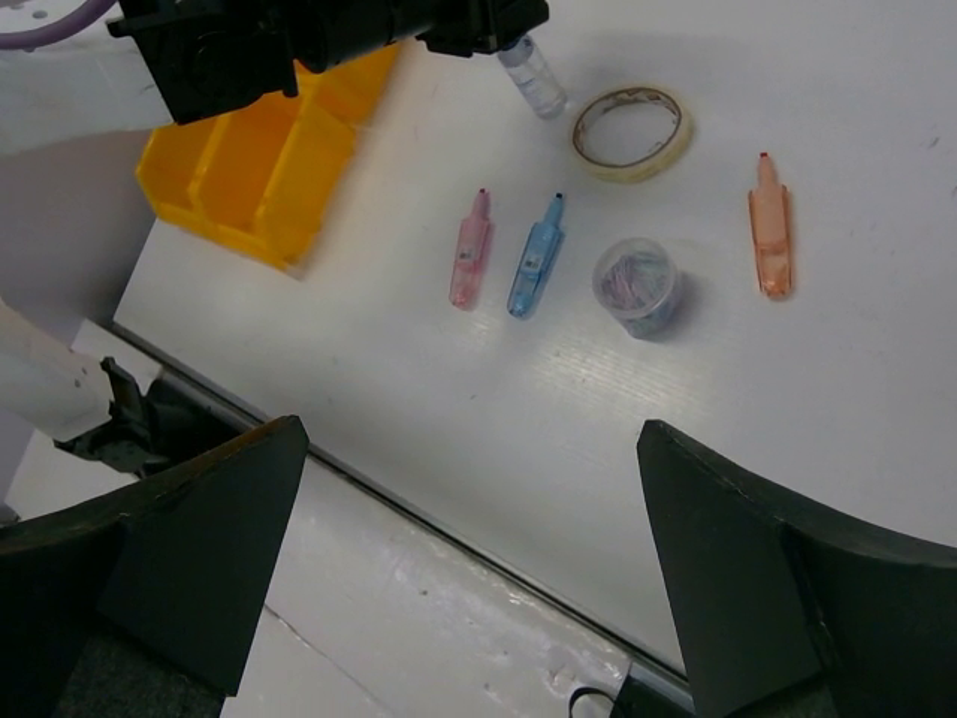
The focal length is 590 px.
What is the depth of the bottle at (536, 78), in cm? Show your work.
Physical size ≈ 3.0 cm
Edges: (520, 89), (550, 70)
Size in the image = √((550 − 520)² + (89 − 70)²) = 36 px
Distance from the camera = focal length × physical size ÷ size in the image = 590 × 3.0 ÷ 36 = 49.2 cm
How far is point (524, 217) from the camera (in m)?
0.53
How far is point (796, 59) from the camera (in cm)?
44.7
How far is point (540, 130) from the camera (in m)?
0.54
